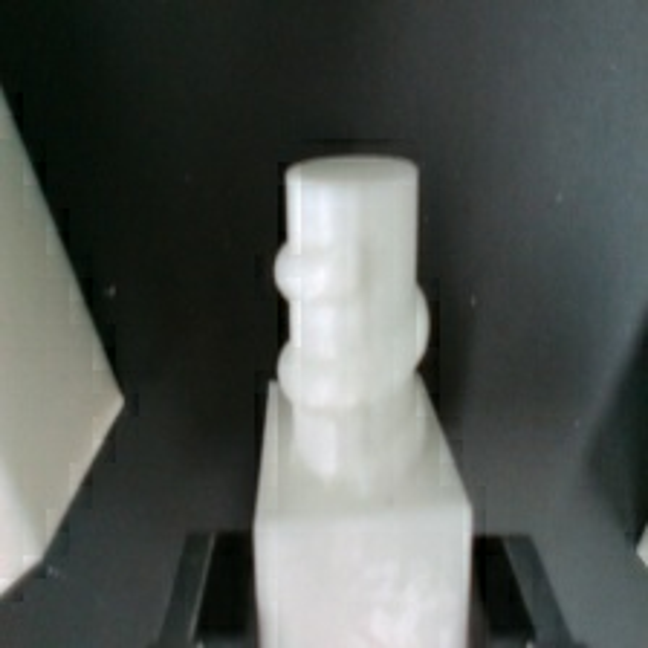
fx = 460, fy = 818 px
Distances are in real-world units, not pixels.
The estimated distance from the spot at pixel (316, 221) to the spot at pixel (322, 334) is 0.9 cm.
The estimated distance from the spot at pixel (594, 623) to the spot at pixel (305, 325) is 8.6 cm.
The estimated distance from the spot at pixel (530, 501) to the spot at pixel (354, 261) is 6.1 cm.
The distance between the lens and the spot at pixel (594, 623) is 10.6 cm.
Along the camera's viewing axis, the spot at pixel (305, 325) is 6.5 cm out.
In this image, the depth of the spot at pixel (354, 261) is roughly 6.3 cm.
The camera's distance to the spot at pixel (530, 501) comes out to 9.9 cm.
The offset in depth of the spot at pixel (160, 594) relative to the spot at pixel (322, 334) is 3.4 cm.
